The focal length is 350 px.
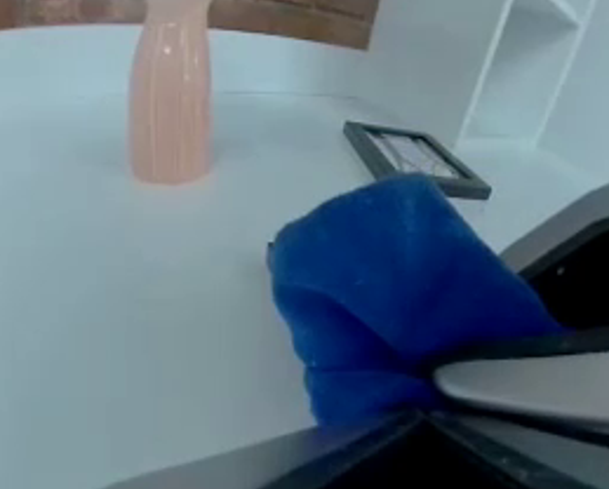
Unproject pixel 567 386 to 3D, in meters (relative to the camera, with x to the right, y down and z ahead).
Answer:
(0.061, 0.036, 0.066)

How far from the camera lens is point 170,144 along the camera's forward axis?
23.7 cm

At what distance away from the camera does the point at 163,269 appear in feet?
0.608

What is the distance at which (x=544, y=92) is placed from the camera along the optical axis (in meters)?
0.524

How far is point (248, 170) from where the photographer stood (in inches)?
11.36

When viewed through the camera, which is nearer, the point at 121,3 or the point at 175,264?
the point at 175,264

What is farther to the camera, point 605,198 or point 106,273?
point 106,273

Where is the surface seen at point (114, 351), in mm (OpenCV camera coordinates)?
(-79, 42, 143)

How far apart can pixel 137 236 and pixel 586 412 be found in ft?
0.715

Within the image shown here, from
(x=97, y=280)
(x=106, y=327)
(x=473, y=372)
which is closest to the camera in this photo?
(x=473, y=372)

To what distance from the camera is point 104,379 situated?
0.132 meters

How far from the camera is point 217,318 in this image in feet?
0.536

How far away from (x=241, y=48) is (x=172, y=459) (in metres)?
0.480

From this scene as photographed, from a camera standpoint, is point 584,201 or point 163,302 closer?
point 584,201

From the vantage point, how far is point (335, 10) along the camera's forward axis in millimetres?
561

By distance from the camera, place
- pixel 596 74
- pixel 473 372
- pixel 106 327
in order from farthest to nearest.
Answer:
pixel 596 74
pixel 106 327
pixel 473 372

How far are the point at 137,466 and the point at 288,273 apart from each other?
82 mm

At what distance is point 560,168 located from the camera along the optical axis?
19.33 inches

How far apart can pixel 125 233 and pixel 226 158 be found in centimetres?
12.3

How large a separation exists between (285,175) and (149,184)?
0.102 metres

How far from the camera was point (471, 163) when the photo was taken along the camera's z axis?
0.401 m

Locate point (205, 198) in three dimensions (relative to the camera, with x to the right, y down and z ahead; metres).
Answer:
(-0.067, -0.030, 0.246)

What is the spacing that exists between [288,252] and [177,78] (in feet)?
0.535
